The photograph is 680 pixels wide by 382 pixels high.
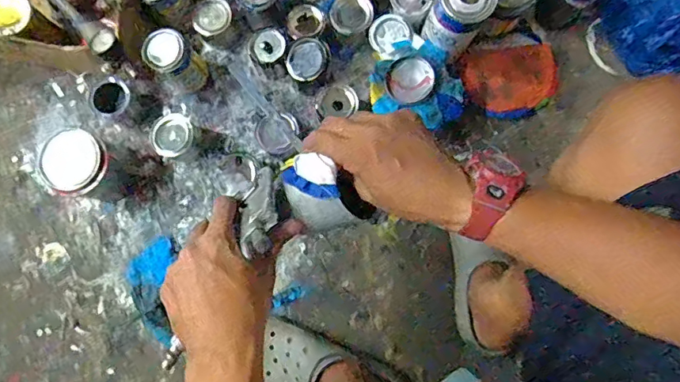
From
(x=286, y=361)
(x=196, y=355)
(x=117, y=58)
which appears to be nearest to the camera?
(x=196, y=355)

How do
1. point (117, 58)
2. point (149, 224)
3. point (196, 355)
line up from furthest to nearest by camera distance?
point (149, 224), point (117, 58), point (196, 355)

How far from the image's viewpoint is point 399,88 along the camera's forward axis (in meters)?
0.764

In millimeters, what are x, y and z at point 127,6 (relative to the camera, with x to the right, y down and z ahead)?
(-351, -304, 774)

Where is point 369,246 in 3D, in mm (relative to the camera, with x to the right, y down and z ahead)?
(49, 94, 865)

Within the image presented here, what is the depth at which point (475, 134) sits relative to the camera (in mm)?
864

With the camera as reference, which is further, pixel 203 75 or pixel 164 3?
pixel 203 75

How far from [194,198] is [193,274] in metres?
0.468

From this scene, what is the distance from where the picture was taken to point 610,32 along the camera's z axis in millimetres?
826

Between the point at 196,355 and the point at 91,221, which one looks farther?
the point at 91,221

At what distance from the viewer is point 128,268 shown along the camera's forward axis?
33.76 inches

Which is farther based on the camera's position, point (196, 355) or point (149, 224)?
point (149, 224)

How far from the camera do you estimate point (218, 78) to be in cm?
88.8

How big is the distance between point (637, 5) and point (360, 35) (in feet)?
1.425

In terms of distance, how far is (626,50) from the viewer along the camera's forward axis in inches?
32.76

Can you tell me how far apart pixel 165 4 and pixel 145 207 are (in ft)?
1.163

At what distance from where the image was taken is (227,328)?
1.338 feet

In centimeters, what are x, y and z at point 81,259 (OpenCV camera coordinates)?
(-46.0, 12.0, 86.1)

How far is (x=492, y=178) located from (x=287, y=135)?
17.81 inches

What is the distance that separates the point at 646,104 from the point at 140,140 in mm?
912

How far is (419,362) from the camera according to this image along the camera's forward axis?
825 mm

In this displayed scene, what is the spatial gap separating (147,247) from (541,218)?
680mm

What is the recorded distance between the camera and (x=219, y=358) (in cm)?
40.1
